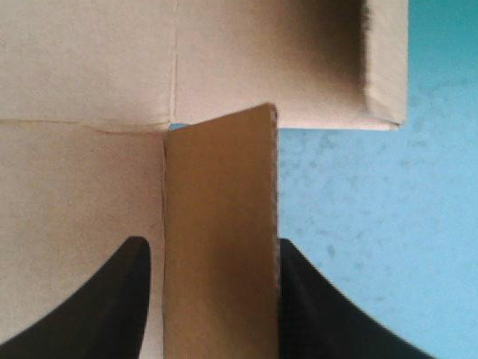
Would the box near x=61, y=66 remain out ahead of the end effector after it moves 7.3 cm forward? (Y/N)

N

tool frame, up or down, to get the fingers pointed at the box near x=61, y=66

up

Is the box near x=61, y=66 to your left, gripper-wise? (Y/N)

Y

